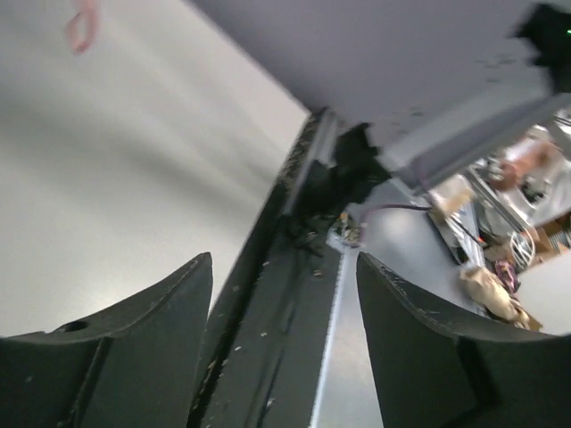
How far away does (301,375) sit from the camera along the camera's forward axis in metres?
0.382

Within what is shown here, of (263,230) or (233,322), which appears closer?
(233,322)

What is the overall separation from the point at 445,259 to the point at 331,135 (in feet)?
1.229

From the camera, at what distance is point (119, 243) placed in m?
0.338

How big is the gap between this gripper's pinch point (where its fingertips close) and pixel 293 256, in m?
0.323

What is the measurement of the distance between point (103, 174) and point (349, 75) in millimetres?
547

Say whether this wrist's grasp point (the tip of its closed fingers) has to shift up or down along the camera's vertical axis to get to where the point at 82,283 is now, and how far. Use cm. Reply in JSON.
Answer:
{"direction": "down", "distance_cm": 4.6}

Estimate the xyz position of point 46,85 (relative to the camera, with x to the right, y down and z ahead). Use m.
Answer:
(-0.260, -0.134, 0.374)

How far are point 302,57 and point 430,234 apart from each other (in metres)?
0.477

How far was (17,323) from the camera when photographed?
26.0 centimetres

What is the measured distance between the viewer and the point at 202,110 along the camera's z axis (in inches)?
20.23

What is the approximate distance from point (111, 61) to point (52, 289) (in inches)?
12.12

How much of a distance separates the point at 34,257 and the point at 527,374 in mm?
343

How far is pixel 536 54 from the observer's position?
1.160 feet

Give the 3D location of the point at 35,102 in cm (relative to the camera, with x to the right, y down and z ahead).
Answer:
(-25.9, -11.0, 35.6)

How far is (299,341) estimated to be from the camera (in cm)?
40.6

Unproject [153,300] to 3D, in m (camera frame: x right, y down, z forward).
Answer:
(-0.036, 0.024, 0.092)

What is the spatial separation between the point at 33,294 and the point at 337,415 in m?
0.326

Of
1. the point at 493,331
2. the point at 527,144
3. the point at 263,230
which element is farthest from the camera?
the point at 527,144

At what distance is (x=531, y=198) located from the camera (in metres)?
1.246

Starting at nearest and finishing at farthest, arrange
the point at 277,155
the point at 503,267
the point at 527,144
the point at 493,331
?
the point at 493,331
the point at 277,155
the point at 527,144
the point at 503,267

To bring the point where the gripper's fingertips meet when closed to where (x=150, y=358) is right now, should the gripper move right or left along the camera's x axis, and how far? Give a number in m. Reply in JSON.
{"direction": "left", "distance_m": 0.031}

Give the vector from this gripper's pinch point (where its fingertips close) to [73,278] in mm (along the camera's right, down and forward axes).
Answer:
(-183, 41, 149)

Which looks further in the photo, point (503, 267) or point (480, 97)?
point (503, 267)

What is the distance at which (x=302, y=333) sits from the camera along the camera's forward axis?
0.416 m

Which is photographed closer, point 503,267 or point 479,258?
point 479,258

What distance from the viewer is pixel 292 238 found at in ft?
1.590
